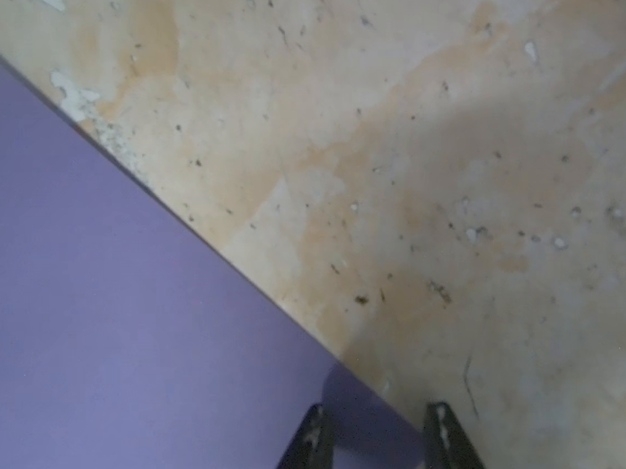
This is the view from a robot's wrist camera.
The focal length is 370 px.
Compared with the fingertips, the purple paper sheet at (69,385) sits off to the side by 0.08 m to the left.
